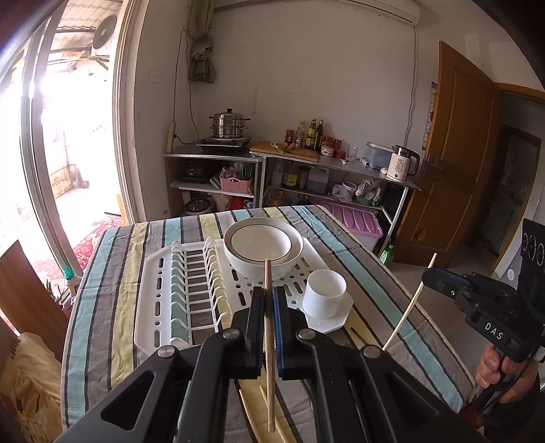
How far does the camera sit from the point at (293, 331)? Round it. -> I'd say 8 centimetres.
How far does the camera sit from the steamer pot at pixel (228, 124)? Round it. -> I'd say 130 centimetres.
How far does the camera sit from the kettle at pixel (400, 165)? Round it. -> I'd say 112 centimetres.
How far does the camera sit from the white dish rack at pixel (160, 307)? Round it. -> I'd say 33 centimetres.
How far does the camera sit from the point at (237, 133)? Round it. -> I'd say 137 centimetres.
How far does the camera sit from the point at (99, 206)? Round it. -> I'd say 166 centimetres.
